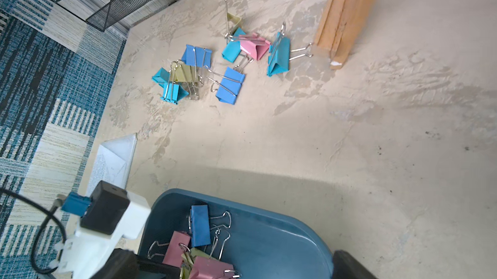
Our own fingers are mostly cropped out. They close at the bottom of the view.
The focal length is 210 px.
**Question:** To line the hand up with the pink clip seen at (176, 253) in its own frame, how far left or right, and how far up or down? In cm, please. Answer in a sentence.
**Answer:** It's 7.9 cm left and 17.0 cm down in the gripper's frame.

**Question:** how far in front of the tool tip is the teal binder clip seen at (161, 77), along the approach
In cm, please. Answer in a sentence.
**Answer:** Moving straight along its axis, the tool tip reaches the level of the teal binder clip seen at (161, 77) after 36.6 cm.

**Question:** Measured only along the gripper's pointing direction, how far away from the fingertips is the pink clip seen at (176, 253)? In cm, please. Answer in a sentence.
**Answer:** Along the gripper's pointing direction, the pink clip seen at (176, 253) lies ahead of the fingertips by 13.6 cm.

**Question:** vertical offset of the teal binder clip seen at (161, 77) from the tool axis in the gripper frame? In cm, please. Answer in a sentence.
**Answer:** To line the gripper up with the teal binder clip seen at (161, 77) in its own frame, it must move 0.9 cm up.

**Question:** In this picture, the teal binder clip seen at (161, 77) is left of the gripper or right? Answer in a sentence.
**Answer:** To bring the tool in line with the teal binder clip seen at (161, 77), nudge it left.

